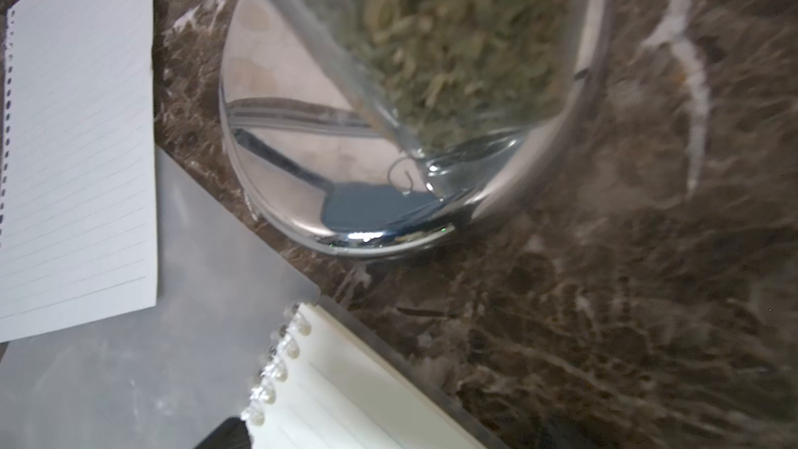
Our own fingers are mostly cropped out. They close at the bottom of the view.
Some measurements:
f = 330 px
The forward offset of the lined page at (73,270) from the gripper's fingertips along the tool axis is 0.11 metres.
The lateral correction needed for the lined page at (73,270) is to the left.
